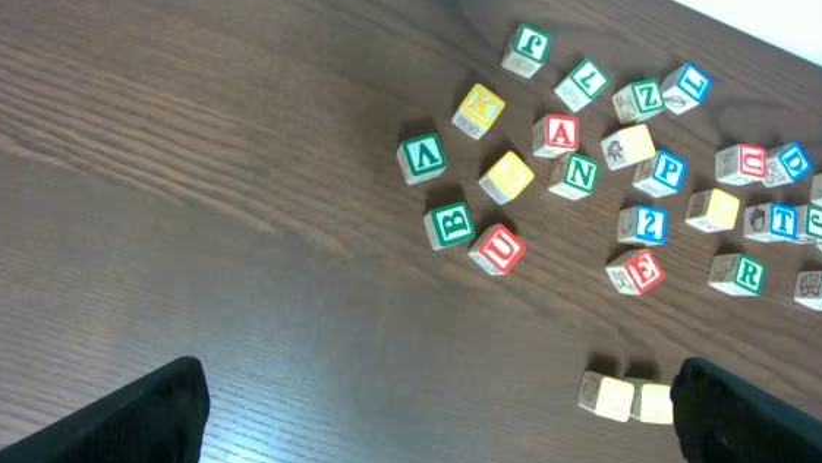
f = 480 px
Turn the photo upside down with a half-turn. Is the red-bordered cube seen at <498, 248> then to the right or left of the blue-lettered block seen at <658, 173>? -> right
Approaching the blue-lettered block seen at <658, 173> to sweep it over to the wooden block seen at <482, 106>: come at it from the left or right, in camera terms? -> right
